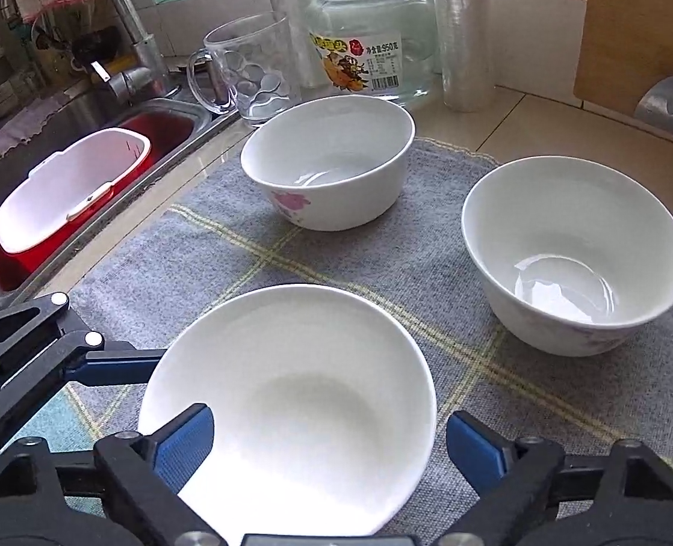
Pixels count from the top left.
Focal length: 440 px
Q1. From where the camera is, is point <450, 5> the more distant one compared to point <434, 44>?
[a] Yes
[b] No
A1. [b]

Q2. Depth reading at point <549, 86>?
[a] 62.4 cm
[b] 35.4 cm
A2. [b]

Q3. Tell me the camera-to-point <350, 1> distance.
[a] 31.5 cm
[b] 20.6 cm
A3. [a]

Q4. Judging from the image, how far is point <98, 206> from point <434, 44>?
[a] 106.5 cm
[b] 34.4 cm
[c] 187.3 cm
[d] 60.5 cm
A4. [b]

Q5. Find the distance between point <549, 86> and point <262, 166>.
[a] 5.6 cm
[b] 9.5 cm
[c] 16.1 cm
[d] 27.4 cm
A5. [d]

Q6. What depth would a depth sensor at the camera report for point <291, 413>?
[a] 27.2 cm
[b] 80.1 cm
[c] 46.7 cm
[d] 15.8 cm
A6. [d]

